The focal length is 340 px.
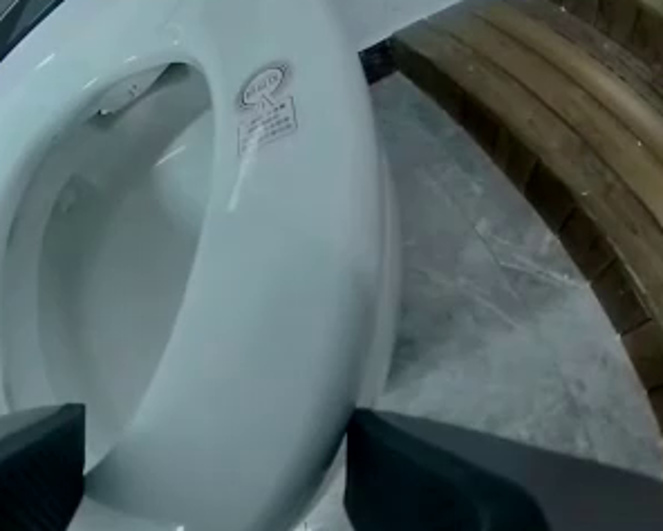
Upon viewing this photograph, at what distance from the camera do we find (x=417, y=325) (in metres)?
0.501

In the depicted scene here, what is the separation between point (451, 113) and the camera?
0.620 meters

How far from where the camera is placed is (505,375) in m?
0.448

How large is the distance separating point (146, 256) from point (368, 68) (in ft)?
1.992

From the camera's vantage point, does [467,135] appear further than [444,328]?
Yes

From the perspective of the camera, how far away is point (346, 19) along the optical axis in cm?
57.4

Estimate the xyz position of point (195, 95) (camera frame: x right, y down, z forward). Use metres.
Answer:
(-0.139, -0.190, 0.324)

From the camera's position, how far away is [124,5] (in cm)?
20.6

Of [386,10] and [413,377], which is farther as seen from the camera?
[386,10]

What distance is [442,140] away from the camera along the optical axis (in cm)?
62.2

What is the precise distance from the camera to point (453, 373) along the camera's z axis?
46.3cm

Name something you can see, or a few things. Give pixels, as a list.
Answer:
- seat (283, 225)

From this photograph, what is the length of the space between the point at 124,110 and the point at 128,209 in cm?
12.2

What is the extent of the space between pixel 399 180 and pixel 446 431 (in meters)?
0.574

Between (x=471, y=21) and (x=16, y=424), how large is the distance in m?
0.828

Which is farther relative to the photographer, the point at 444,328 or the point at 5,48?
the point at 444,328

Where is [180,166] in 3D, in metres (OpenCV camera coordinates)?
(-0.180, -0.123, 0.375)

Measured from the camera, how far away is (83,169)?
0.305m
